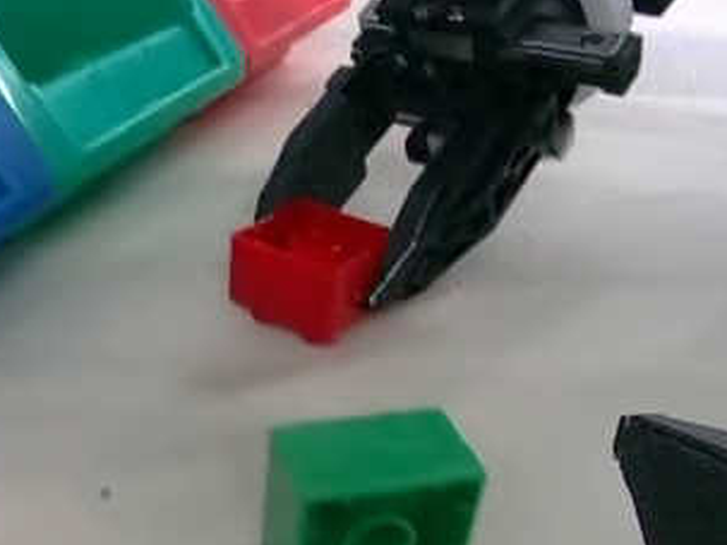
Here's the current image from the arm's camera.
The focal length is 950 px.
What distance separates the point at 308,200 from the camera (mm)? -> The camera is 269 mm from the point at 308,200.
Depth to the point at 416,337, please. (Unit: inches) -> Roughly 9.8 in from the viewpoint.
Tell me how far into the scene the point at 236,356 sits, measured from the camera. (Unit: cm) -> Roughly 23.4 cm from the viewpoint.
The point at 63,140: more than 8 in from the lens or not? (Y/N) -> Y
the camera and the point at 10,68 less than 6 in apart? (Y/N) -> N
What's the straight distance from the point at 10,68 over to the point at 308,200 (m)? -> Roughly 0.087 m.
